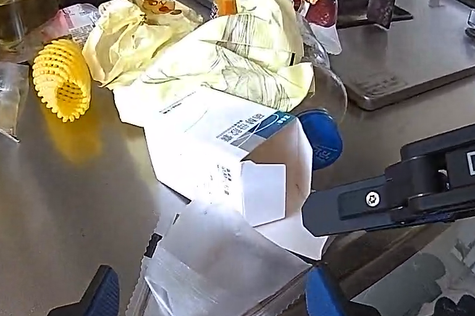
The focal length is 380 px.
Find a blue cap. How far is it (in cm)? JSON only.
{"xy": [319, 124], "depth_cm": 19.5}
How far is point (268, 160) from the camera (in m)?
0.17
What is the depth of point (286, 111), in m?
0.19
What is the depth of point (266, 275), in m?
0.16
